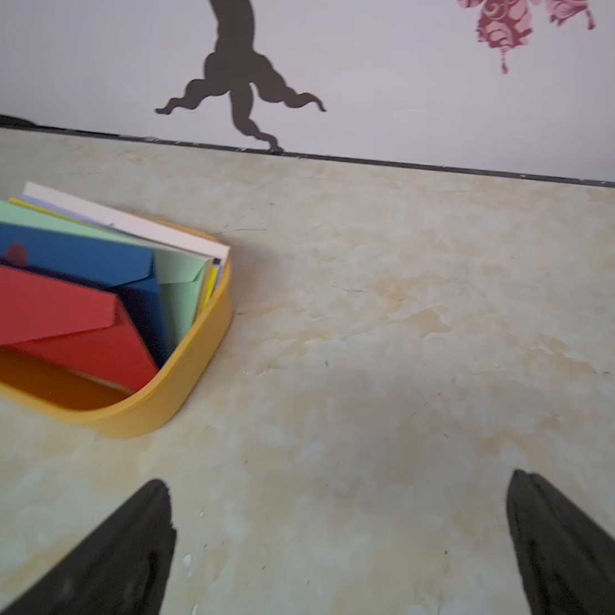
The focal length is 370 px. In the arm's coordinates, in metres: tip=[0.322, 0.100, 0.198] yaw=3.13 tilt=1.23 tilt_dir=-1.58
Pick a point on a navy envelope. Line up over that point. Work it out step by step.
Navy envelope: at (115, 266)
Where the gripper would land: (344, 597)
Error right in the image ≈ -0.147 m
Error up in the image ≈ 0.143 m
Image right, in the arm's axes = (cos(yaw), sin(yaw)) = (cos(3.13), sin(3.13)) = (-1.000, 0.012)
Image up, in the arm's axes = (-sin(yaw), cos(yaw)) = (-0.012, -1.000)
Move = error right × image right + error up × image up = -0.147 × (-1.000, 0.012) + 0.143 × (-0.012, -1.000) = (0.145, -0.145) m
New position = tip + move = (0.322, 0.100) + (0.145, -0.145) = (0.467, -0.045) m
Length of the move = √(0.145² + (-0.145)²) = 0.205 m
Lined up already (within 0.02 m)? 0.205 ≥ 0.02, so no
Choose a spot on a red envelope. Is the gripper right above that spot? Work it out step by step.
Red envelope: at (63, 322)
Where the gripper would land: (344, 597)
Error right in the image ≈ -0.168 m
Error up in the image ≈ 0.109 m
Image right, in the arm's axes = (cos(yaw), sin(yaw)) = (cos(3.13), sin(3.13)) = (-1.000, 0.012)
Image up, in the arm's axes = (-sin(yaw), cos(yaw)) = (-0.012, -1.000)
Move = error right × image right + error up × image up = -0.168 × (-1.000, 0.012) + 0.109 × (-0.012, -1.000) = (0.167, -0.111) m
New position = tip + move = (0.322, 0.100) + (0.167, -0.111) = (0.489, -0.011) m
Length of the move = √(0.167² + (-0.111)²) = 0.201 m
Lined up (within 0.02 m)? 0.201 ≥ 0.02, so no
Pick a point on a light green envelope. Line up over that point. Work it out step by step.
Light green envelope: at (182, 269)
Where the gripper would land: (344, 597)
Error right in the image ≈ -0.120 m
Error up in the image ≈ 0.170 m
Image right, in the arm's axes = (cos(yaw), sin(yaw)) = (cos(3.13), sin(3.13)) = (-1.000, 0.012)
Image up, in the arm's axes = (-sin(yaw), cos(yaw)) = (-0.012, -1.000)
Move = error right × image right + error up × image up = -0.120 × (-1.000, 0.012) + 0.170 × (-0.012, -1.000) = (0.118, -0.171) m
New position = tip + move = (0.322, 0.100) + (0.118, -0.171) = (0.440, -0.071) m
Length of the move = √(0.118² + (-0.171)²) = 0.208 m
Lined up already (within 0.02 m)? 0.208 ≥ 0.02, so no
